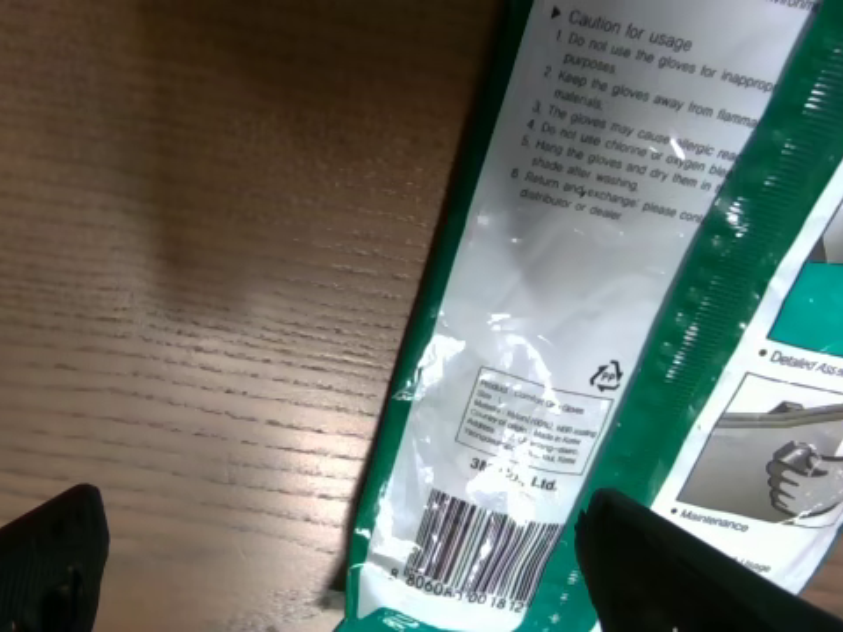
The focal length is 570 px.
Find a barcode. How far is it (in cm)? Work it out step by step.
Pixel: (482, 553)
Endpoints: (418, 533), (543, 568)
Size in pixels = sqrt((543 - 418)**2 + (568 - 533)**2) = 130 px
Real size ~ 3.5 cm
Distance = focal length * real size / size in pixels = 570 * 3.5 / 130 = 15.3 cm
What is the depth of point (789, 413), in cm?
13.6
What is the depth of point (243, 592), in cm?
16.9
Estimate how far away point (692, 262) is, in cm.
12.5
